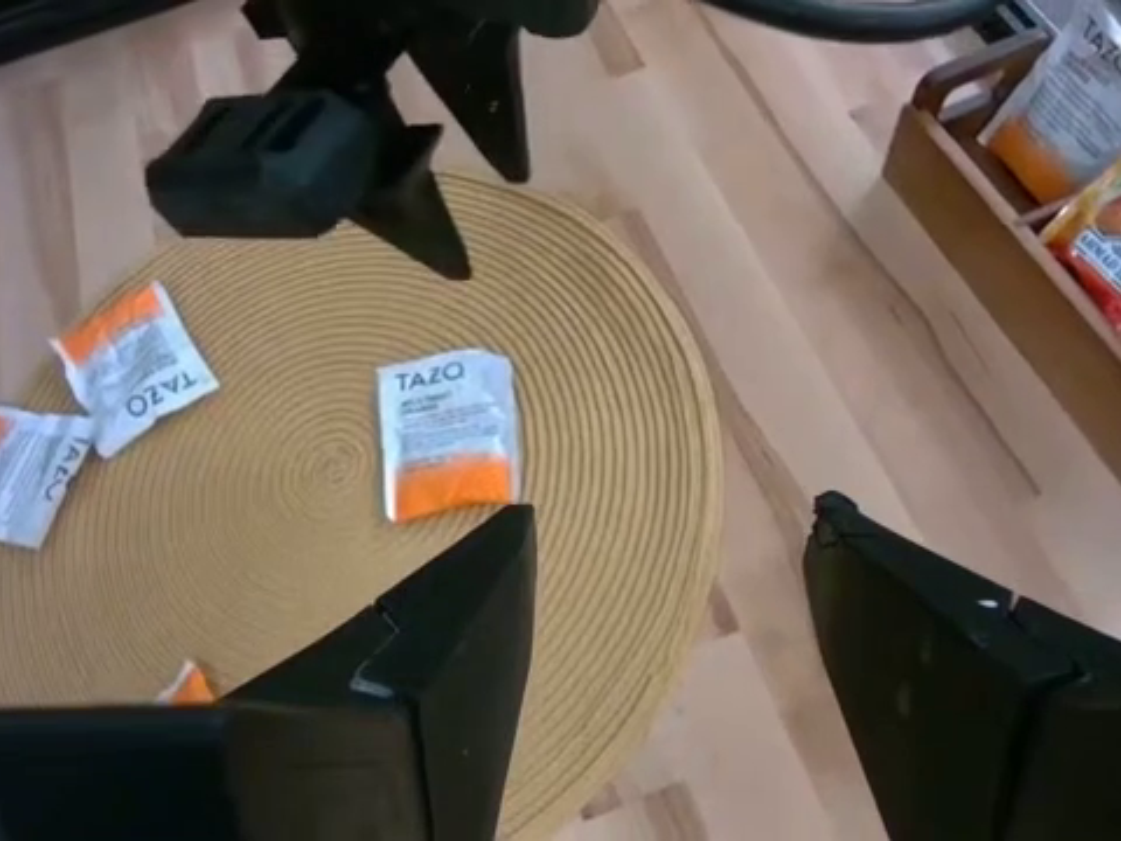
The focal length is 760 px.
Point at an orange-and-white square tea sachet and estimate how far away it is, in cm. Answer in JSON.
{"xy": [131, 358], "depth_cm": 38.8}
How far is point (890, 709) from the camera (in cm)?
8.1
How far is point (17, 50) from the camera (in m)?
0.507
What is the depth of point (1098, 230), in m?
0.316
